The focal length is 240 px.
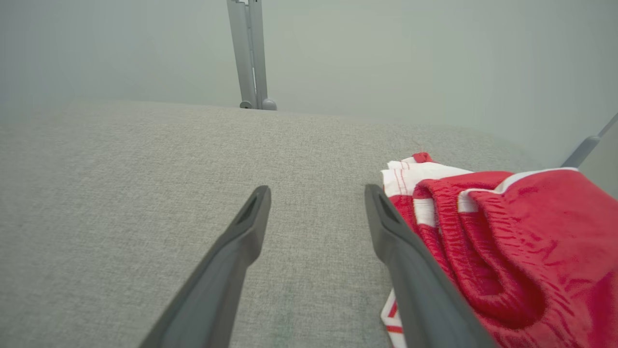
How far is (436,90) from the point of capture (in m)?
0.598

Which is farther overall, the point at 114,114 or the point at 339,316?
the point at 114,114

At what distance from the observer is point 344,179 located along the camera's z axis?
0.785 feet

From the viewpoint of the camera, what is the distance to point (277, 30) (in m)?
0.543

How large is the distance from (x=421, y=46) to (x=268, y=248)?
57.7cm

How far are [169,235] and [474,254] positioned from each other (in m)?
0.210

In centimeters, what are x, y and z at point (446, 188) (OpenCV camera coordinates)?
(9.8, 1.1, 16.7)

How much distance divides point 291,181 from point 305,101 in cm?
47.4

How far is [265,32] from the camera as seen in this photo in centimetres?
54.9

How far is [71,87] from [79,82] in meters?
0.041

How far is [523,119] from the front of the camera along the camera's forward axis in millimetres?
625

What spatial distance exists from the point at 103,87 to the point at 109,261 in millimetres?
726

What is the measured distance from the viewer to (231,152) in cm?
26.1

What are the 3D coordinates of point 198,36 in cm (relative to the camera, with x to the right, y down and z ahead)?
(-25.9, -32.2, 55.5)

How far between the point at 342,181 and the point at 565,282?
0.163 meters

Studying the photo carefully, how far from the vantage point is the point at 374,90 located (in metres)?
0.615

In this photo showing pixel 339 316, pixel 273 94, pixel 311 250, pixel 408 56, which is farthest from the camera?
pixel 273 94

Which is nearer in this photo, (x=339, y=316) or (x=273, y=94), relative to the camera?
(x=339, y=316)

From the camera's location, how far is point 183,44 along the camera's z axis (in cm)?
56.9

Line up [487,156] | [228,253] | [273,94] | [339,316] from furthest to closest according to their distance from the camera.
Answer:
[273,94] > [487,156] > [339,316] > [228,253]

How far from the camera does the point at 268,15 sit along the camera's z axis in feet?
1.712

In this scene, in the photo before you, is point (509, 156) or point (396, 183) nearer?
point (396, 183)

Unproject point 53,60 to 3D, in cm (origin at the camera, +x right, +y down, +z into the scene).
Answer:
(-69.3, -30.6, 60.6)
